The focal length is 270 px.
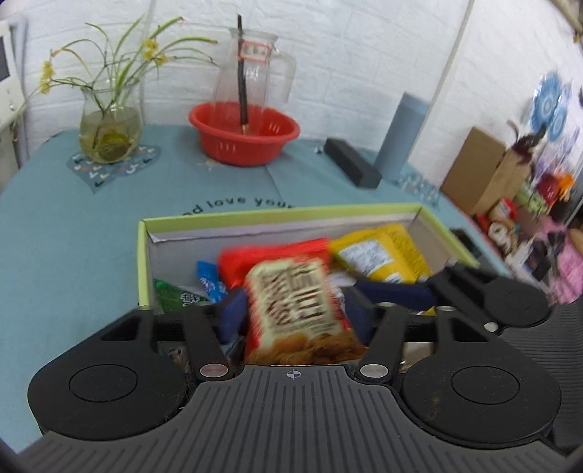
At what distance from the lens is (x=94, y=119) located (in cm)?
29.8

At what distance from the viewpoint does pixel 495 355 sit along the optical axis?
56 millimetres

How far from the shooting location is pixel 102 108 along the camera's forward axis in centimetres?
29.7

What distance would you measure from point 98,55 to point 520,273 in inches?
42.89

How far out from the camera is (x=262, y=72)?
37.5 centimetres

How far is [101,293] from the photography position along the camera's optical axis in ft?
0.64

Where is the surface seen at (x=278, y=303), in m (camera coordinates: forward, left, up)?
(0.144, 0.010, -0.041)

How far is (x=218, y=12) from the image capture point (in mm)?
349

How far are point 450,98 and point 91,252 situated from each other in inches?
32.24

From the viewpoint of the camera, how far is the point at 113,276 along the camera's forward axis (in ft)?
0.70

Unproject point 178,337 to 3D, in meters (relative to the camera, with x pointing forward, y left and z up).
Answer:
(0.086, 0.043, -0.040)

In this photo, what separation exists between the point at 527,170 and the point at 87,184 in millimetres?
1094

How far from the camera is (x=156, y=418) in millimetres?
41

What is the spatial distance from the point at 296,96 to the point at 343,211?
0.38 meters

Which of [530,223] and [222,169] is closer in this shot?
[222,169]

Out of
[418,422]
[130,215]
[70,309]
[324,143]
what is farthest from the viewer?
[324,143]

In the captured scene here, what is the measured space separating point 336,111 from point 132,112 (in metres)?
0.41

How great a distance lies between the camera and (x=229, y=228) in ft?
0.64

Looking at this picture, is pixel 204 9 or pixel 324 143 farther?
pixel 324 143

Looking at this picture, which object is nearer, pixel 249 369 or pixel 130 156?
pixel 249 369

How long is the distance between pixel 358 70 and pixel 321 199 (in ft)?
1.05

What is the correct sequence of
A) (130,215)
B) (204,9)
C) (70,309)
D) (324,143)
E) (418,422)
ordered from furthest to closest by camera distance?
(324,143), (204,9), (130,215), (70,309), (418,422)

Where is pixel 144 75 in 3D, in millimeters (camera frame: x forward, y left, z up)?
(387, 282, 282)
